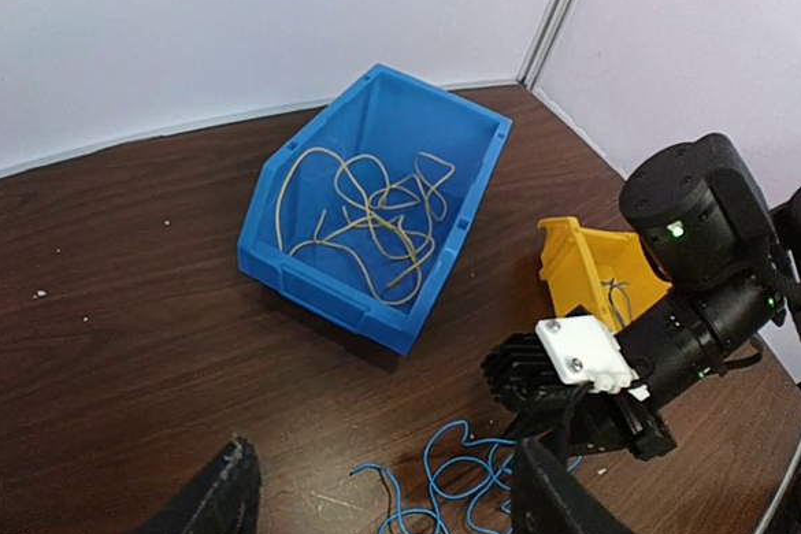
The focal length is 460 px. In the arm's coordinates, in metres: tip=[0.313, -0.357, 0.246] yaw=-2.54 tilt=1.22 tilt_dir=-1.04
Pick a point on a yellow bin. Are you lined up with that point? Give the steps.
Yellow bin: at (582, 259)
Where the gripper would land if lowered vertically: below the image
Gap right in the image ≈ 0.209 m
Gap up in the image ≈ 0.222 m
Image right, in the arm's axes = (cos(yaw), sin(yaw)) = (cos(-2.54), sin(-2.54)) = (-0.824, -0.566)
Image up, in the arm's axes = (-sin(yaw), cos(yaw)) = (0.566, -0.824)
Move = gap right × image right + gap up × image up = 0.209 × (-0.824, -0.566) + 0.222 × (0.566, -0.824) = (-0.047, -0.301) m
New position = tip + move = (0.313, -0.357) + (-0.047, -0.301) = (0.266, -0.658) m
Distance to move = √((-0.047)² + (-0.301)²) = 0.305 m
Lined up (within 0.02 m)? 0.305 ≥ 0.02, so no
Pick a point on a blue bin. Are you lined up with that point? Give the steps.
Blue bin: at (390, 117)
Where the gripper would land if lowered vertically: below the image
Gap right in the image ≈ 0.036 m
Gap up in the image ≈ 0.392 m
Image right, in the arm's axes = (cos(yaw), sin(yaw)) = (cos(-2.54), sin(-2.54)) = (-0.824, -0.566)
Image up, in the arm's axes = (-sin(yaw), cos(yaw)) = (0.566, -0.824)
Move = gap right × image right + gap up × image up = 0.036 × (-0.824, -0.566) + 0.392 × (0.566, -0.824) = (0.192, -0.343) m
New position = tip + move = (0.313, -0.357) + (0.192, -0.343) = (0.505, -0.700) m
Distance to move = √(0.192² + (-0.343)²) = 0.393 m
Lined up (within 0.02 m)? 0.393 ≥ 0.02, so no
